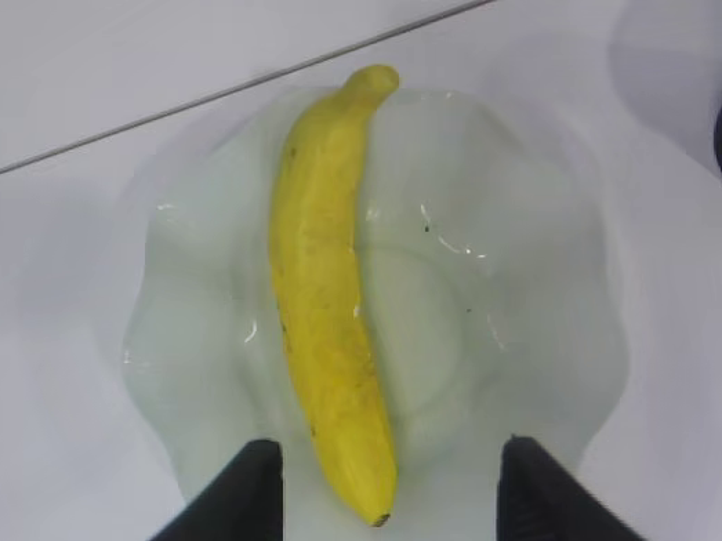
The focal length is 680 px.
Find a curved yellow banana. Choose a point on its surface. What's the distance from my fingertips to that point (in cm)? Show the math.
Where the fingertips would meet: at (389, 487), depth ≈ 12.0 cm
Curved yellow banana: at (314, 262), depth ≈ 30.4 cm
Forward = object depth - fingertip depth = 30.4 - 12.0 = 18.4 cm
Right of the fingertips ≈ -3.1 cm
Down from the fingertips ≈ -5.2 cm
Distance = sqrt(forward^2 + right^2 + down^2) = sqrt(18.4^2 + (-3.1)^2 + (-5.2)^2) = 19.4 cm
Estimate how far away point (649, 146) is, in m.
0.354
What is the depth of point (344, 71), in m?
0.354
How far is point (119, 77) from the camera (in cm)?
35.4
